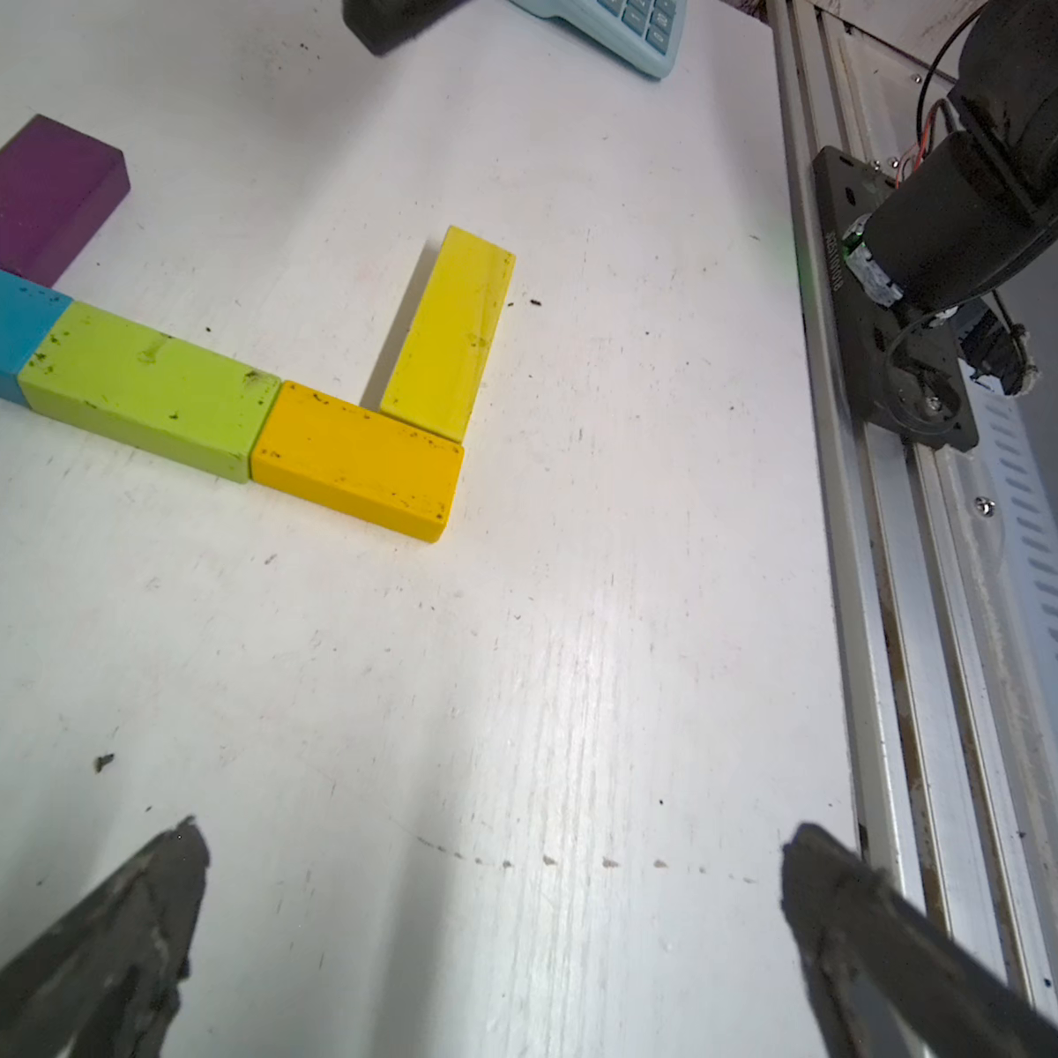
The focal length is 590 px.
The yellow block seen at (334,453) — real length?

58 mm

How wide should I open the fingers to get around the yellow block seen at (334,453)?

30 mm

distance camera the yellow block seen at (334,453)

176 mm

